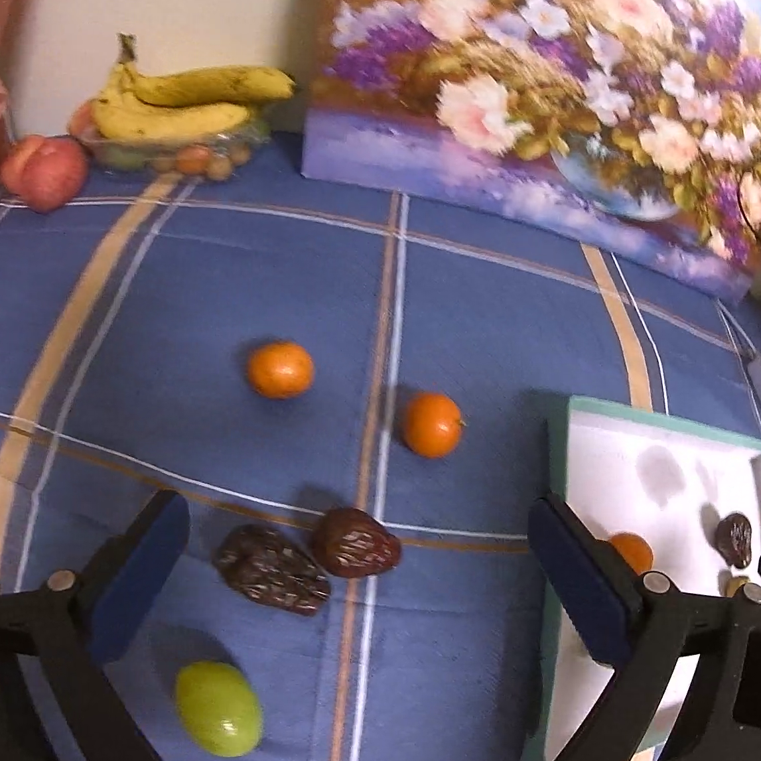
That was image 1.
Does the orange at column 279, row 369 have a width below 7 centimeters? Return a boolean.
true
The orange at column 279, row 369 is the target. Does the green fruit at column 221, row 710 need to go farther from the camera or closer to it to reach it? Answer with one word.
farther
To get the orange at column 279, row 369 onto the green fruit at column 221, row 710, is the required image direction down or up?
down
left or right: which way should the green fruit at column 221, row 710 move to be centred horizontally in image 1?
right
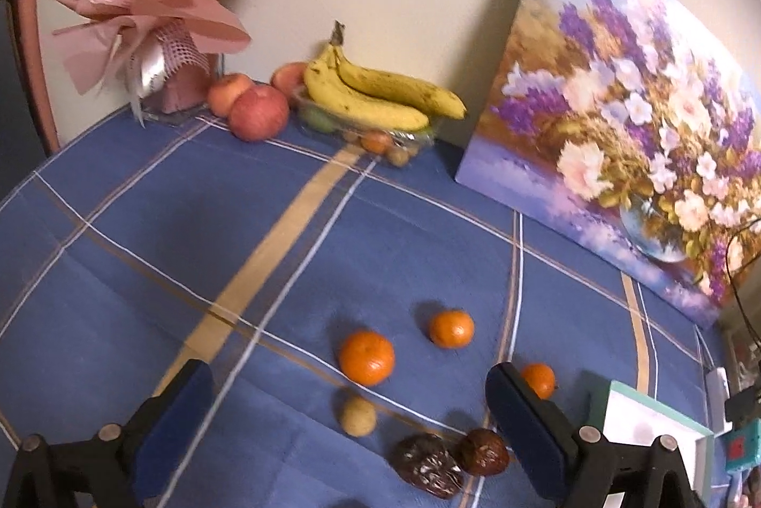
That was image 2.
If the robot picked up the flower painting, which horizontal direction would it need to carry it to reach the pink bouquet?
left
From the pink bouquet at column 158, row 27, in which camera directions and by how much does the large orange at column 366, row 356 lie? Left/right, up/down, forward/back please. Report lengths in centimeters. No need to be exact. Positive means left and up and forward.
-22, -33, -4
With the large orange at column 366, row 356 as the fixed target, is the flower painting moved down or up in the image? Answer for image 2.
down
